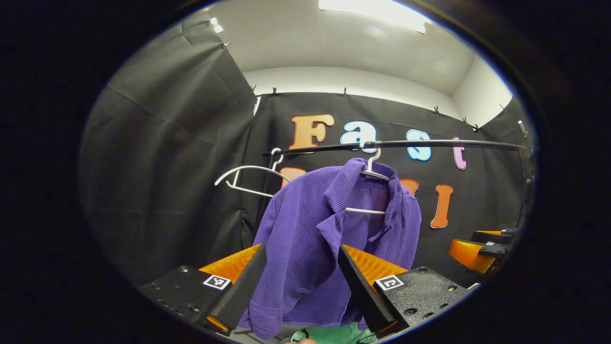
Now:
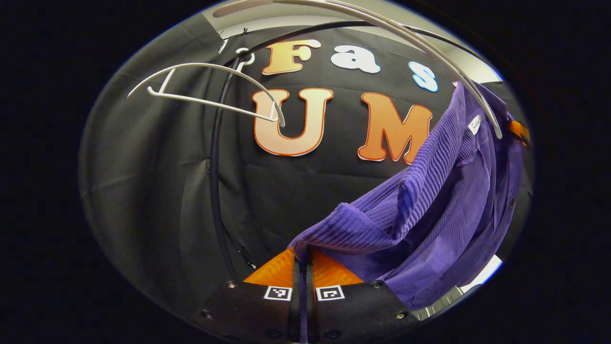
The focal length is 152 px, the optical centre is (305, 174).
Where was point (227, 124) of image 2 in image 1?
[260, 186]
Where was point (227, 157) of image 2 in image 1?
[256, 210]
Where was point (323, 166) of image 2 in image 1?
hidden
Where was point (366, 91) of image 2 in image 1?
hidden
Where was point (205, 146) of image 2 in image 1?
[241, 200]
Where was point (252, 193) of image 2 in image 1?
hidden
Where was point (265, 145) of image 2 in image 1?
hidden
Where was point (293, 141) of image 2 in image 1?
hidden
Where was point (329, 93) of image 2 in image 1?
hidden
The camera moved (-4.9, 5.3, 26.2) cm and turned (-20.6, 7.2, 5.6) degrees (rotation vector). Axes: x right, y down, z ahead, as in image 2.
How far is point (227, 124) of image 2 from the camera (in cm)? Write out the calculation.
Match in image 1: (260, 186)
Lens distortion: too large to triangulate
Depth by eye ≈ 61.3 cm
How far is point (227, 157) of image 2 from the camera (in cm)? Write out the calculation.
Match in image 1: (256, 210)
Lens distortion: too large to triangulate
Depth by eye ≈ 64.3 cm
